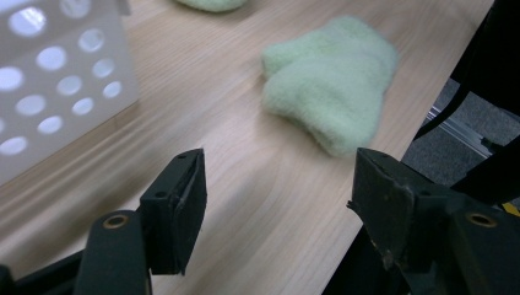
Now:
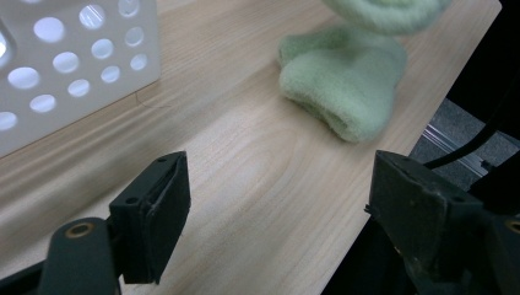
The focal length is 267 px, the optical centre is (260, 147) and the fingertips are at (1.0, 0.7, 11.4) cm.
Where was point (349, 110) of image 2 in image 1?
[334, 127]
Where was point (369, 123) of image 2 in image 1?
[355, 139]
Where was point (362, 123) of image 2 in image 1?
[347, 140]
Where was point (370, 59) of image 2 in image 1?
[357, 68]
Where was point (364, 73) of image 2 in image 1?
[350, 84]
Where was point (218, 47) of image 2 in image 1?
[200, 58]
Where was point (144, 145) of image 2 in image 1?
[125, 174]
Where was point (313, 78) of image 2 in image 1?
[296, 94]
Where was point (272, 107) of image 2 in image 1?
[257, 122]
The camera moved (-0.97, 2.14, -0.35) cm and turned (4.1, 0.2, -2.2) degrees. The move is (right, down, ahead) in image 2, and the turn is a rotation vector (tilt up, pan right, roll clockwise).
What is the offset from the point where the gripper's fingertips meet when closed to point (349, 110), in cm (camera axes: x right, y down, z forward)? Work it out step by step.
Match in image 1: (334, 127)
Lens distortion: small
Without the rotation = (334, 127) rotated by (-4.1, -0.2, 2.2) degrees = (333, 149)
Parallax in y = 149 - 110 = 39 px
Pixels from centre = 149 - 147 = 2 px
Depth = (focal length × move down - pixels from centre × move ahead) / parallax = (267 × 2.14 - 2 × (-0.35)) / 39 = (571.38 - (-0.7)) / 39 = 572.08 / 39 = 14.7 cm
Right of the camera = (x - centre x) × depth / focal length = (349 - 260) × 14.7 / 267 = 4.9 cm
Down from the camera = (y - centre y) × depth / focal length = (110 - 147) × 14.7 / 267 = -2.0 cm
From the fingertips = (right, down, depth) - fingertips = (4.9, -2.0, 14.7) - (1.0, 0.7, 11.4) = (3.9, -2.7, 3.3) cm
Between the fingers? no
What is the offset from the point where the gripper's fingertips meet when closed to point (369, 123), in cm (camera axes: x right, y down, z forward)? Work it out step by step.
Match in image 1: (355, 139)
Lens distortion: small
Without the rotation = (355, 139) rotated by (-4.1, -0.2, 2.2) degrees = (354, 162)
Parallax in y = 162 - 123 = 39 px
Pixels from centre = 162 - 147 = 15 px
Depth = (focal length × move down - pixels from centre × move ahead) / parallax = (267 × 2.14 - 15 × (-0.35)) / 39 = (571.38 - (-5.25)) / 39 = 576.63 / 39 = 14.8 cm
Right of the camera = (x - centre x) × depth / focal length = (369 - 260) × 14.8 / 267 = 6.0 cm
Down from the camera = (y - centre y) × depth / focal length = (123 - 147) × 14.8 / 267 = -1.3 cm
From the fingertips = (right, down, depth) - fingertips = (6.0, -1.3, 14.8) - (1.0, 0.7, 11.4) = (5.0, -2.0, 3.4) cm
Between the fingers? no
